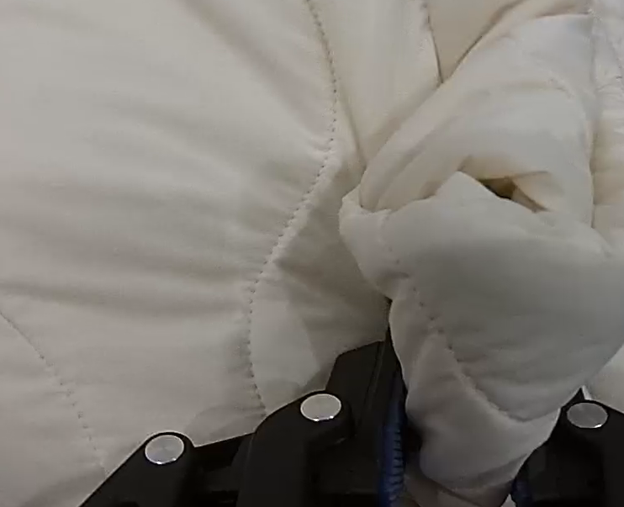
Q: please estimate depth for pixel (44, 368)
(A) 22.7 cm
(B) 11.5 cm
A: B
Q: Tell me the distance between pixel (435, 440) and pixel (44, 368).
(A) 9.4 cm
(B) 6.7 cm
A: A
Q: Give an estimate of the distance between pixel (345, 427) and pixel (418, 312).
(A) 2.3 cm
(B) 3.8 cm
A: A
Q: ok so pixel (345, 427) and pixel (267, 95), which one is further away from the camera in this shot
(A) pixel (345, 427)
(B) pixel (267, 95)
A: B
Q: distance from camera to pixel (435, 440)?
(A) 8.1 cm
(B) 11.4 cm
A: A
